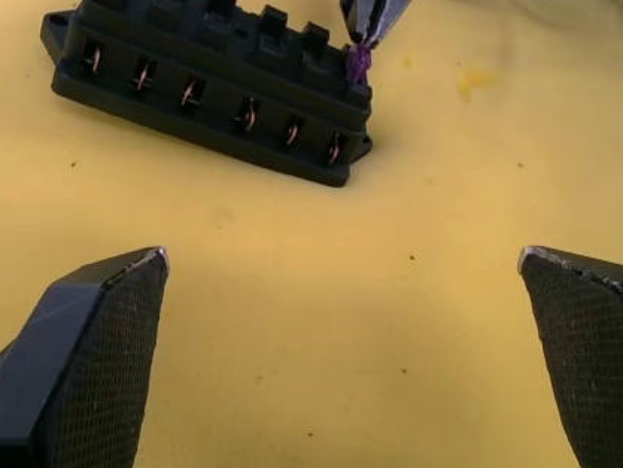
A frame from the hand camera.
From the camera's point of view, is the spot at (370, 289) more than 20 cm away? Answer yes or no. no
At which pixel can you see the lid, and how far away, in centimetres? I can't spot any lid.
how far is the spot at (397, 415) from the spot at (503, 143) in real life That's roughly 11.1 cm.
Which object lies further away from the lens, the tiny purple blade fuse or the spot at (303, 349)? The tiny purple blade fuse sits farther back.
